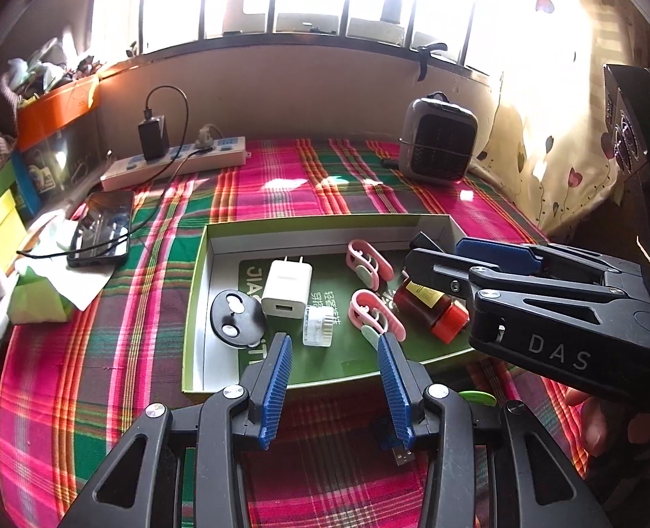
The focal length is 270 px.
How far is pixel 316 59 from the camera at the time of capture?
1.332 ft

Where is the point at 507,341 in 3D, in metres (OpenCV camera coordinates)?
(0.058, 0.024, 0.068)

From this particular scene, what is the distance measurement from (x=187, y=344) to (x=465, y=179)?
503 millimetres

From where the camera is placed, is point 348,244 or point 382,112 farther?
point 382,112

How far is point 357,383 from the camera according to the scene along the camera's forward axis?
13.8cm

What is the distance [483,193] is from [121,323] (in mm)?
538

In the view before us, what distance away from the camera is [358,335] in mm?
190

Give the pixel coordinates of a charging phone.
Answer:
[100, 230]

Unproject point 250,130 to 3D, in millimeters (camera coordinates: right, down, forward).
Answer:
(-151, -271, 483)

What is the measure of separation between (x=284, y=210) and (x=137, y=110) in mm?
448

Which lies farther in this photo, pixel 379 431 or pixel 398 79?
pixel 398 79

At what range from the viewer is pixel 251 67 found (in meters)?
0.40

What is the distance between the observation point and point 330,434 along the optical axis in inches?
5.48

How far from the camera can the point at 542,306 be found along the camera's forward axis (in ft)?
0.21

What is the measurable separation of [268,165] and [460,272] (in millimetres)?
349

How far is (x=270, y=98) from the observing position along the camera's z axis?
447 millimetres

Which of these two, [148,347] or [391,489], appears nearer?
[391,489]

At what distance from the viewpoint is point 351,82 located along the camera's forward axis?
0.45 meters
